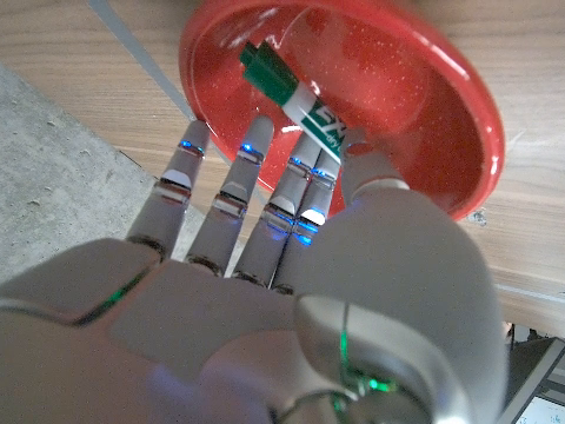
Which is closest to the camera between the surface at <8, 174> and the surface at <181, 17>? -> The surface at <181, 17> is nearer the lens.
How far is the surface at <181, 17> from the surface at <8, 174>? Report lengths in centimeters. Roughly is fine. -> I'd say 31 centimetres.
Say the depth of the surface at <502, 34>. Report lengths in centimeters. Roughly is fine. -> 12 centimetres or so.
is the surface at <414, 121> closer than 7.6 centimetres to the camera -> No
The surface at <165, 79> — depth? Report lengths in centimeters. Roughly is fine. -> It's roughly 23 centimetres from the lens.
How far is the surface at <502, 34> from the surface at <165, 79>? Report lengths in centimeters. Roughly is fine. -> That's roughly 23 centimetres.
